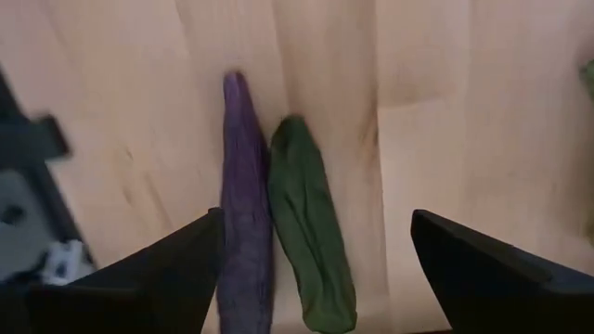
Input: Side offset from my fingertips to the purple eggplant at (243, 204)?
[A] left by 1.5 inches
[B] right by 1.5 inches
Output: [A]
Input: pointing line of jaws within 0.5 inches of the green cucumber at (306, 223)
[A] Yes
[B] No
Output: [B]
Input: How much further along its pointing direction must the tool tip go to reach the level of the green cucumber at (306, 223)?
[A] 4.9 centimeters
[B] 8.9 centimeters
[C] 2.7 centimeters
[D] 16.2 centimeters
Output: [A]
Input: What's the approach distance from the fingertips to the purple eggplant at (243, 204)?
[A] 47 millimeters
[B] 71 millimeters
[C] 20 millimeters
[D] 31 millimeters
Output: [A]
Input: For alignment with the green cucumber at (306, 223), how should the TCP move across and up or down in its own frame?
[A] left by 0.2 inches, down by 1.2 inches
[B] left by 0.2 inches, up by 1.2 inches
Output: [A]
